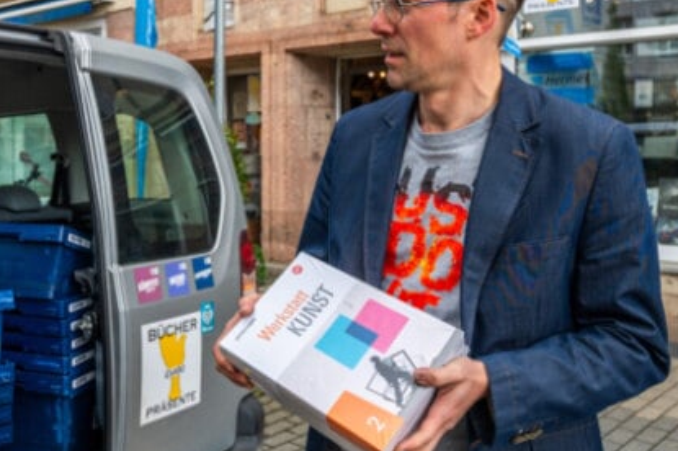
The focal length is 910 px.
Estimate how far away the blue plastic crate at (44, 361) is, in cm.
308.6
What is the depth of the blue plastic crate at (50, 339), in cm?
311.1
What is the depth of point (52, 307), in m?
3.115
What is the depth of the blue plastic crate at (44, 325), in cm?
312.1
